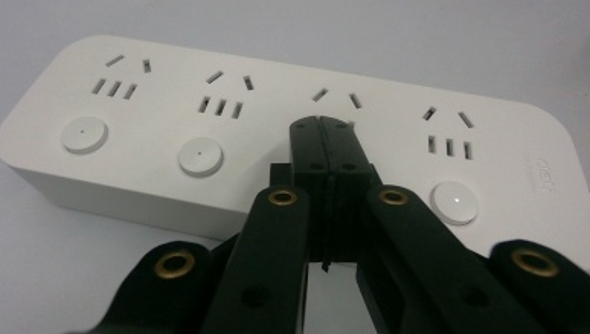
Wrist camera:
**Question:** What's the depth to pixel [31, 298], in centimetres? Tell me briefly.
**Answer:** From the viewpoint of this photo, pixel [31, 298] is 11.6 centimetres away.

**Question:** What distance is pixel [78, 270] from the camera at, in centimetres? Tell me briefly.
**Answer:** The camera is separated from pixel [78, 270] by 12.1 centimetres.

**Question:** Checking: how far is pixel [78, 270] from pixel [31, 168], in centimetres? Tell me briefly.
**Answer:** Straight-line distance, pixel [78, 270] to pixel [31, 168]: 4.0 centimetres.

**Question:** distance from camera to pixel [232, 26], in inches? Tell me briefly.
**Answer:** In this image, the depth of pixel [232, 26] is roughly 7.6 inches.

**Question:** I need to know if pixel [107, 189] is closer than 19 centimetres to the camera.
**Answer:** Yes.

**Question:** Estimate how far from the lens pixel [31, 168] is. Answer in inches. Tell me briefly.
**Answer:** In camera coordinates, pixel [31, 168] has a depth of 4.2 inches.

